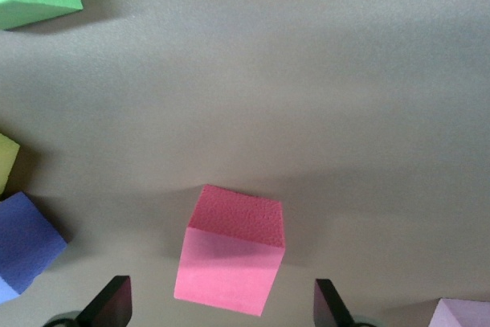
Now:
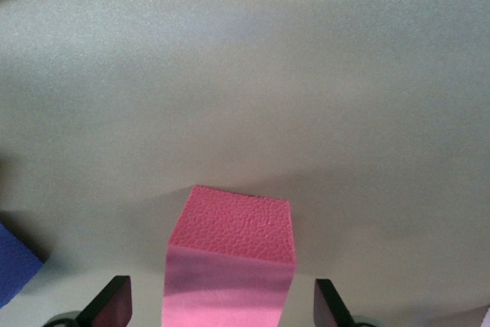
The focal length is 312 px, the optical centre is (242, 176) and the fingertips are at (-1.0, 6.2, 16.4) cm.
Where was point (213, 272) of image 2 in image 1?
[220, 252]
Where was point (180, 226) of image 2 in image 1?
[196, 215]
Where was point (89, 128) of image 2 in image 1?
[122, 132]
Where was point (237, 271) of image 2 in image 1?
[239, 251]
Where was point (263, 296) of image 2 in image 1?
[257, 273]
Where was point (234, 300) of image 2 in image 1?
[234, 276]
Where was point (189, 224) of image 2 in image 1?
[202, 213]
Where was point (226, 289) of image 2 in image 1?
[228, 266]
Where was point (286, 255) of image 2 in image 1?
[277, 242]
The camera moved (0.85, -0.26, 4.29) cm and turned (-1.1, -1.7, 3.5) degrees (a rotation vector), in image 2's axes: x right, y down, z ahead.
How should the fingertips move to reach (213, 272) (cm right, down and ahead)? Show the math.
In image 1: (220, 252)
Lens distortion: small
Corrected for the turn = (220, 252) rotated by (1.1, 1.7, -3.5) degrees = (234, 246)
Parallax in y = 246 − 272 = -26 px
Pixels from centre = 246 − 176 = 70 px
Depth = (focal length × move down − pixels from centre × move ahead) / parallax = (312 × (-0.26) − 70 × 4.29) / (-26) = (-81.12 − 300.3) / (-26) = -381.42 / (-26) = 14.7 cm
Right of the camera = (x − centre x) × depth / focal length = (213 − 242) × 14.7 / 312 = -1.4 cm
Down from the camera = (y − centre y) × depth / focal length = (272 − 176) × 14.7 / 312 = 4.5 cm
From the fingertips = (right, down, depth) − fingertips = (-1.4, 4.5, 14.7) − (-1.0, 6.2, 16.4) = (-0.4, -1.7, -1.7) cm
Between the fingers? no
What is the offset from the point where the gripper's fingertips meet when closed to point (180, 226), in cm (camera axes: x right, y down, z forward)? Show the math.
In image 1: (196, 215)
Lens distortion: small
Corrected for the turn = (196, 215) rotated by (1.1, 1.7, -3.5) degrees = (208, 211)
Parallax in x = 208 − 180 = 28 px
Pixels from centre = 208 − 242 = -34 px
Depth = (focal length × move right − pixels from centre × move ahead) / parallax = (312 × 0.85 − (-34) × 4.29) / 28 = (265.2 − (-145.86)) / 28 = 411.06 / 28 = 14.7 cm
Right of the camera = (x − centre x) × depth / focal length = (180 − 242) × 14.7 / 312 = -2.9 cm
Down from the camera = (y − centre y) × depth / focal length = (226 − 176) × 14.7 / 312 = 2.4 cm
From the fingertips = (right, down, depth) − fingertips = (-2.9, 2.4, 14.7) − (-1.0, 6.2, 16.4) = (-1.9, -3.8, -1.7) cm
Between the fingers? no
